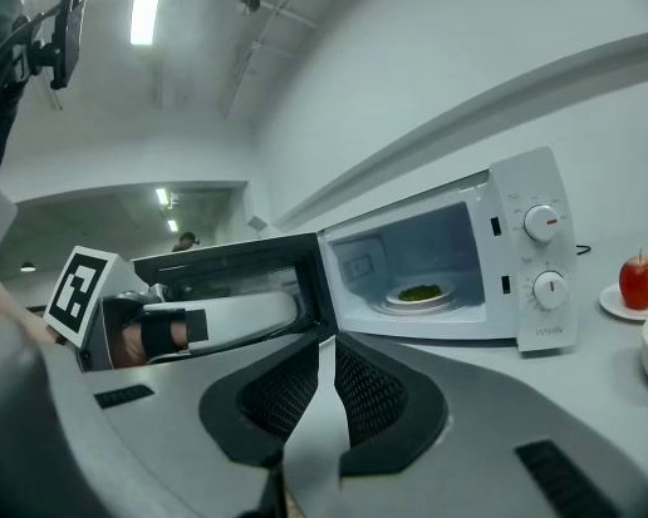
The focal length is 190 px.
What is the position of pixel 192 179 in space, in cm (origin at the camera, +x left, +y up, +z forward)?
(155.2, 90.4, 187.1)

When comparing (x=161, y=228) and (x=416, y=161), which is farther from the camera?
(x=161, y=228)

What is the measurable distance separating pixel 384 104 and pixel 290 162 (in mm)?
1134

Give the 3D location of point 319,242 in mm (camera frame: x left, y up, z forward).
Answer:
(10, 36, 417)

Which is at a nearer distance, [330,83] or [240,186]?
[330,83]

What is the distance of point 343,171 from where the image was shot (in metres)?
1.29

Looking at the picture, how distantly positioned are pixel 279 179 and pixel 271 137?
0.58m

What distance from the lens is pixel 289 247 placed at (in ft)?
1.24

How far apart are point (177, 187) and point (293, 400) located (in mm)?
2725

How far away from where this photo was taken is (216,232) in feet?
13.82

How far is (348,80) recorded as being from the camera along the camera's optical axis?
40.35 inches

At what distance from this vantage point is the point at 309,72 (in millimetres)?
1277

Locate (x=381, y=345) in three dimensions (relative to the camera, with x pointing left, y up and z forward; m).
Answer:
(-0.029, -0.045, 0.092)

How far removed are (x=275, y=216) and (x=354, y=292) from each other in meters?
1.99

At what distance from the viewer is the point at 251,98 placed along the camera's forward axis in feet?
6.30

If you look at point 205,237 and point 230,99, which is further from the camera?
point 205,237

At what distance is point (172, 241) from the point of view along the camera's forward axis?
3.87 metres

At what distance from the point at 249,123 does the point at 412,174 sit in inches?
102.43

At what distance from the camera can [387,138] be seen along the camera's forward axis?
3.160 feet

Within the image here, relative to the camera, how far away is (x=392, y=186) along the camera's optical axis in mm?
1159

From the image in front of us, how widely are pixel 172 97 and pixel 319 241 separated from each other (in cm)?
301.4

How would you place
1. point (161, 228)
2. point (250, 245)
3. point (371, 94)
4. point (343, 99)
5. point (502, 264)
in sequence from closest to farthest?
point (502, 264) < point (250, 245) < point (371, 94) < point (343, 99) < point (161, 228)

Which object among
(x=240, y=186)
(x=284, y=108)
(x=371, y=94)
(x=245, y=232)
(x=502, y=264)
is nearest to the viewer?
(x=502, y=264)
